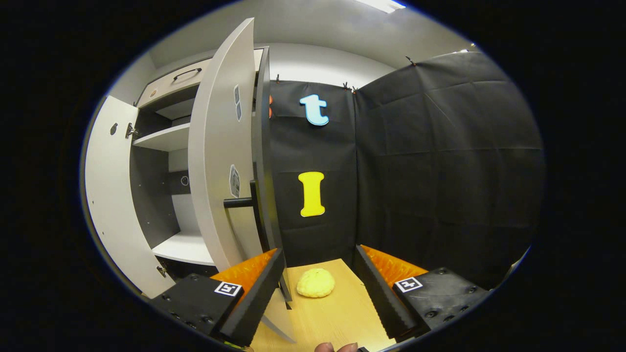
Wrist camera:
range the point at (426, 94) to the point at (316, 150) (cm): 79.8
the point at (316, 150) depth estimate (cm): 100.9
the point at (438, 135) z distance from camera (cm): 54.9
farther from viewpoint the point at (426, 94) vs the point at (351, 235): point at (351, 235)
